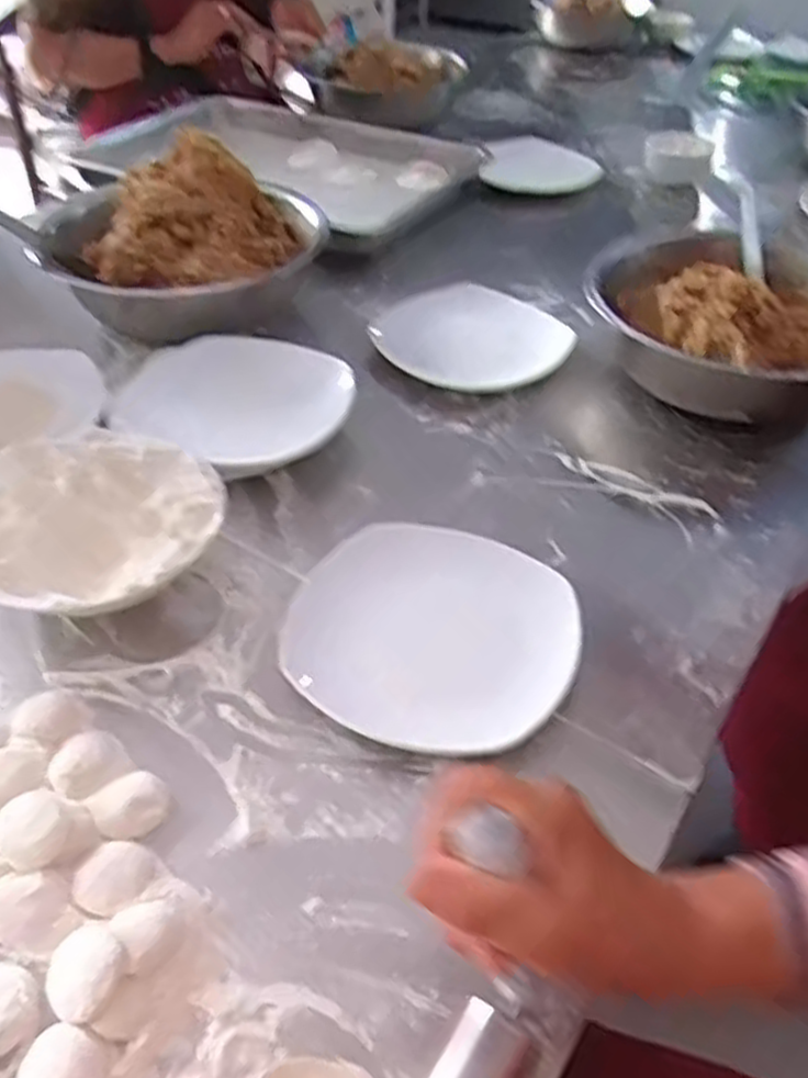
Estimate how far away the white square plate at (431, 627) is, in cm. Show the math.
Edges: (277, 642), (583, 642)
True size ~ 19.9 cm
Apparent size = 583 - 277 = 306 px
Focal length ~ 830 px
Distance = focal length * true size / apparent size = 830 * 19.9 / 306 = 54.0 cm
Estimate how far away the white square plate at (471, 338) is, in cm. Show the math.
Edges: (383, 311), (557, 369)
True size ~ 18.4 cm
Apparent size = sqrt((557 - 383)**2 + (369 - 311)**2) = 183 px
Distance = focal length * true size / apparent size = 830 * 18.4 / 183 = 83.5 cm
